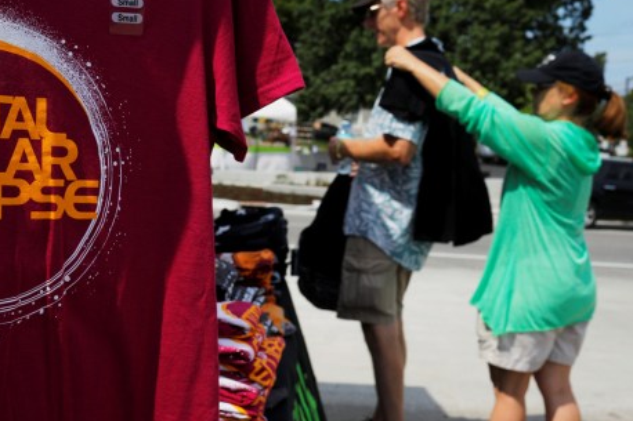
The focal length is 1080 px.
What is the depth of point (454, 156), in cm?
390.4
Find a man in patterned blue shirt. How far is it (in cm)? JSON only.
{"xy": [383, 224], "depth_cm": 391.5}
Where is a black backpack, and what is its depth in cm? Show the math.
Location: (324, 247)
Edge pixels: (314, 305), (339, 174)
Size in the image = sqrt((339 - 314)**2 + (305 - 174)**2) = 133 px
Physical size ~ 51.8 cm
Depth = focal length * physical size / size in the image = 1080 * 51.8 / 133 = 420.6 cm
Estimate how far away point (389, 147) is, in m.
3.823
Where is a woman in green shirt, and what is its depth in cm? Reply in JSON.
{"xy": [531, 254], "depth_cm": 372.4}
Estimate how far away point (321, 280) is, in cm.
422.2
